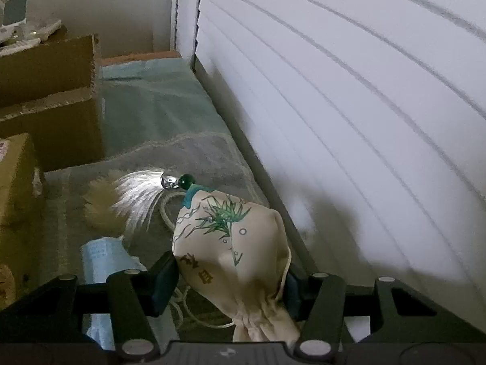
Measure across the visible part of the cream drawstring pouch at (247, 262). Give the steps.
Real size ≈ 4.5 cm
Edges: (180, 269), (291, 259)
Size in the image = √((291 − 180)² + (269 − 259)²) = 111 px
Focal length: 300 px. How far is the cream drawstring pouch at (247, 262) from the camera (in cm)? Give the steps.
Distance = focal length × real size ÷ size in the image = 300 × 4.5 ÷ 111 = 12.2 cm
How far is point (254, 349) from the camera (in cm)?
5.6
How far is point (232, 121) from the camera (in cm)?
32.2
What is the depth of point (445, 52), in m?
0.08
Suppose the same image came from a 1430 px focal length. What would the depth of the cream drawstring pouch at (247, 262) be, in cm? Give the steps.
Distance = focal length × real size ÷ size in the image = 1430 × 4.5 ÷ 111 = 58.0 cm
